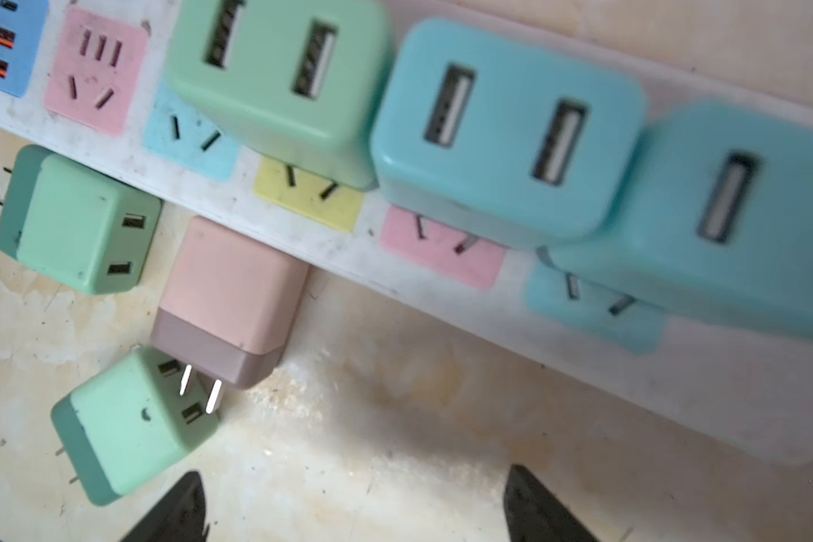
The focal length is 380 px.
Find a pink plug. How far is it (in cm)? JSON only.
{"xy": [232, 299], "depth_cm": 12.5}
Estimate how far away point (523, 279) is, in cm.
10.4
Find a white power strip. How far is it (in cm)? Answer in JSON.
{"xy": [686, 393], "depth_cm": 9.7}
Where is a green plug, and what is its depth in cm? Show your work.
Location: (279, 61)
Edge pixels: (173, 31), (380, 99)
Size in the image = √((380 - 173)² + (99 - 31)²) = 218 px
Physical size ≈ 4.1 cm
Distance from the camera = focal length × physical size / size in the image = 380 × 4.1 / 218 = 7.1 cm
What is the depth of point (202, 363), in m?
0.13
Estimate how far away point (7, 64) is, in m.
0.14
